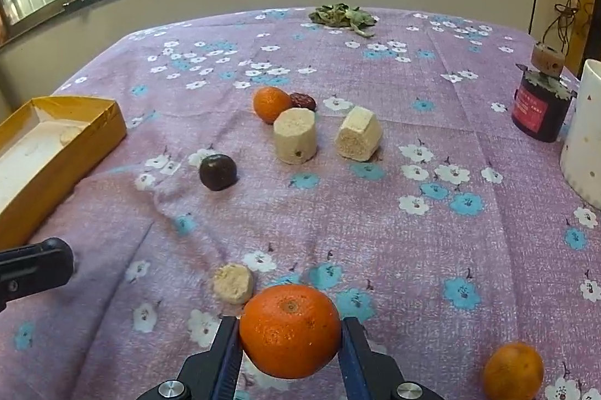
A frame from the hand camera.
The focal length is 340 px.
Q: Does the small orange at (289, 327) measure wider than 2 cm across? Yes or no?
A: yes
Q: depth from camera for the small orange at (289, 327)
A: I'd estimate 10.3 cm.
